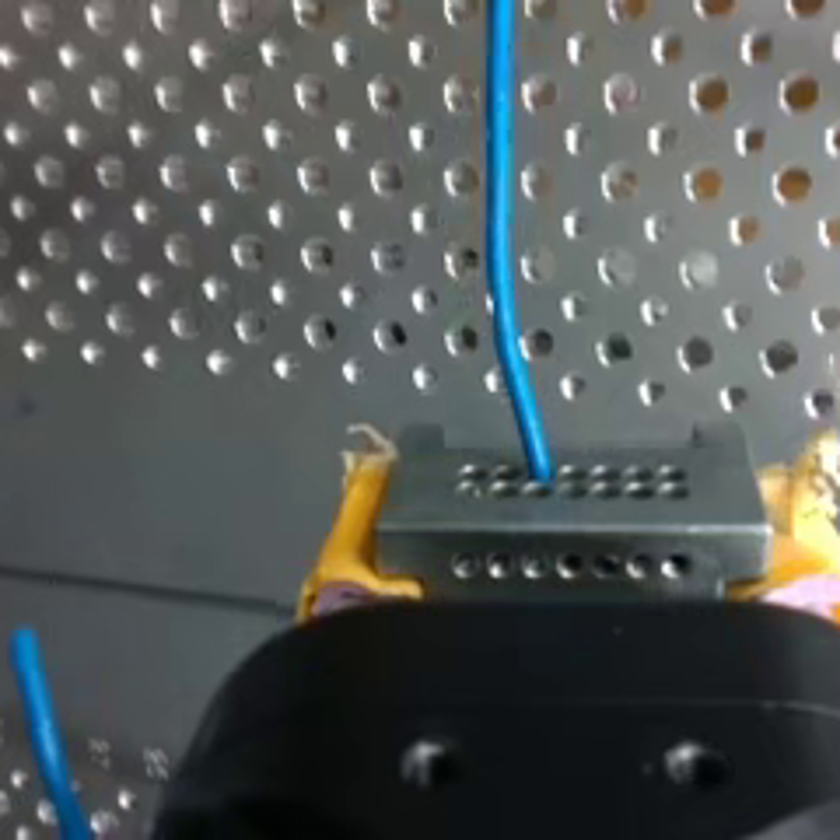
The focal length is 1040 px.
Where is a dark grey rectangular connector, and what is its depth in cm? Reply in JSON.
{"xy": [645, 519], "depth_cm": 11.4}
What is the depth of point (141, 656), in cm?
31.5
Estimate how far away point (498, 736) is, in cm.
7.5
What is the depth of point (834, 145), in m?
0.238
